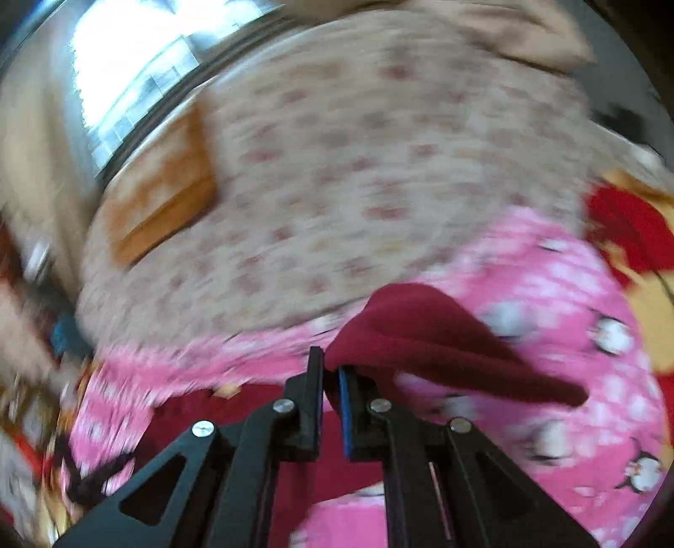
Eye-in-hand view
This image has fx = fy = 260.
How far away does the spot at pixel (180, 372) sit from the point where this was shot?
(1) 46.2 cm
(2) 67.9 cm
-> 1
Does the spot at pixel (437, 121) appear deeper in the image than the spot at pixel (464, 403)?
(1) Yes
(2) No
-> 1
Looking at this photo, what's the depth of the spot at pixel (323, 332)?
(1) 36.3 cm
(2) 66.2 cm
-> 1
